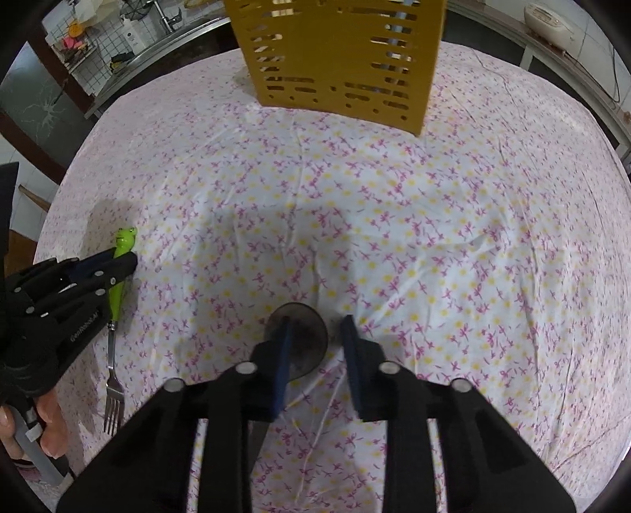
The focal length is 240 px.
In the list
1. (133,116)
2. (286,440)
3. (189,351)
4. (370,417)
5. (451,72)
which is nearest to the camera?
(370,417)

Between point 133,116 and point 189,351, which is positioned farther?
point 133,116

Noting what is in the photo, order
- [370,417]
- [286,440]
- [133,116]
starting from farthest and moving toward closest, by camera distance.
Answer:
[133,116]
[286,440]
[370,417]

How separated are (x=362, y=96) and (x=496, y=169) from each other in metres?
0.120

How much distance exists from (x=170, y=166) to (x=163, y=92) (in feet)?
0.709

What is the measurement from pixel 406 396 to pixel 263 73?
23.4cm

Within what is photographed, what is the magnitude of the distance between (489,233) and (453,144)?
0.260 feet

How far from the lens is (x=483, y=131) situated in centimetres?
15.6

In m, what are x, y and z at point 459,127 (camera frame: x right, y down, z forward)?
(0.123, -0.113, 0.160)

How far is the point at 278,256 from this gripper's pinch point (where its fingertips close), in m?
0.047

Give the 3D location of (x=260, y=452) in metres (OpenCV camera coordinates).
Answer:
(-0.033, 0.114, 0.106)

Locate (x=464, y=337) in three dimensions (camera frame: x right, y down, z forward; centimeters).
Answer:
(8.3, 4.4, 11.3)

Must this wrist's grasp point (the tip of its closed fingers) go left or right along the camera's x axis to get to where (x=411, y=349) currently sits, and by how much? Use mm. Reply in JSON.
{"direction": "right", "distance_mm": 50}

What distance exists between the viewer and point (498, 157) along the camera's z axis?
0.146 metres

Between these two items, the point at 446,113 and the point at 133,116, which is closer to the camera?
the point at 446,113

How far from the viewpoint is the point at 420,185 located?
5.77 inches

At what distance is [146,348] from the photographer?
13.6cm

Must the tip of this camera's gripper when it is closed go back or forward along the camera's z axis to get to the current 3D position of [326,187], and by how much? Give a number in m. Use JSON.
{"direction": "forward", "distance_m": 0.026}

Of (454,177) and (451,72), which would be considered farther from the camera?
(451,72)

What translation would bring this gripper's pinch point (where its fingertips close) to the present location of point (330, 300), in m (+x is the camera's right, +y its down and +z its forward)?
(0.006, -0.014, 0.002)

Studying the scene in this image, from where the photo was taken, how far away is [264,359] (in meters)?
0.084

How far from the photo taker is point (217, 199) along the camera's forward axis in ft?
0.539

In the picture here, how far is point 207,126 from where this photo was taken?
7.76 inches

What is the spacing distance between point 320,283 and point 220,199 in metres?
0.097

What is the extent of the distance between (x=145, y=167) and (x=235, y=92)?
0.126m

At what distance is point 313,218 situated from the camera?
14.8cm

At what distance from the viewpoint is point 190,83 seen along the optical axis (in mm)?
247
